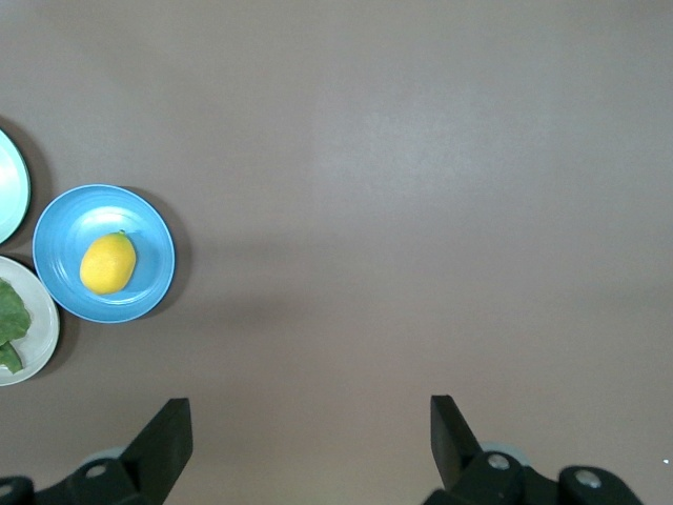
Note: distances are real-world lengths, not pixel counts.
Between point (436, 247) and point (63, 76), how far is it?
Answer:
approx. 579 millimetres
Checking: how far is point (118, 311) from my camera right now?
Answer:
approx. 595 millimetres
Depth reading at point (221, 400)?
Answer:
approx. 636 millimetres
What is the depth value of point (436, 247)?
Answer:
approx. 599 millimetres
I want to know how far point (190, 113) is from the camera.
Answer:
approx. 568 millimetres
